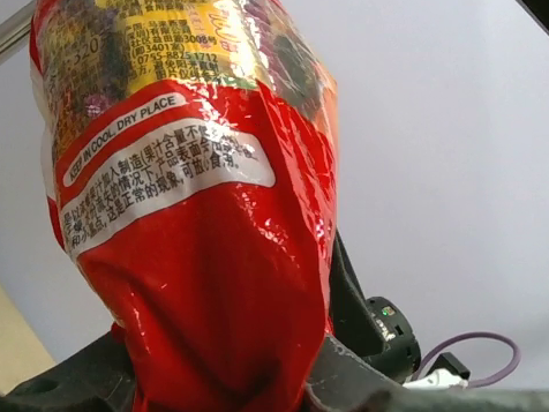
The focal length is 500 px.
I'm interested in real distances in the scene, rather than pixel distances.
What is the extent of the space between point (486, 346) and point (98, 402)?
821mm

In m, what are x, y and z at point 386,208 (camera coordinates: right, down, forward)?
(0.175, 0.004, 0.785)

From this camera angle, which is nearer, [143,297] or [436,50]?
[143,297]

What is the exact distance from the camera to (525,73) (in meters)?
0.807

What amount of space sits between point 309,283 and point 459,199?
76.5 cm

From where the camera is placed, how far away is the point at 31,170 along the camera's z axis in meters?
0.782

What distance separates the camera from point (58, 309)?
2.476 ft

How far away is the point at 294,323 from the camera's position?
0.078 meters

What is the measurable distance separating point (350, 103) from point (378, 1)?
0.581 ft

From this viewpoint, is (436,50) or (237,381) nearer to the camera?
(237,381)

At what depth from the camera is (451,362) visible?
0.495 meters

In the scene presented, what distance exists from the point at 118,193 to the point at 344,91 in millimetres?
751

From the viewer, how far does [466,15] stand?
32.03 inches

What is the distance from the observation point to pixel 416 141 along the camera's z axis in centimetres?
79.4

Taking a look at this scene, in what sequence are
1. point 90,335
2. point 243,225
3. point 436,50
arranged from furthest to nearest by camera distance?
point 436,50
point 90,335
point 243,225

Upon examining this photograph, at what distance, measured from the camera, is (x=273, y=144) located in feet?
0.276

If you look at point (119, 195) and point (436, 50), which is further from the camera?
point (436, 50)

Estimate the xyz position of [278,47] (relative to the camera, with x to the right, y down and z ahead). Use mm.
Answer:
(1, -32, 100)

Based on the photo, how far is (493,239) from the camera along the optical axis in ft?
2.574

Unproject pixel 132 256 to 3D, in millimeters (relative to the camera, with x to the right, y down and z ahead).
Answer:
(-23, 8, 78)

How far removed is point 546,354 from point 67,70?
2.818 ft

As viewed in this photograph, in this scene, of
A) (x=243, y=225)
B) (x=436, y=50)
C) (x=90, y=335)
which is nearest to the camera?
(x=243, y=225)

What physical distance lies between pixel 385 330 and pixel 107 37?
0.274m
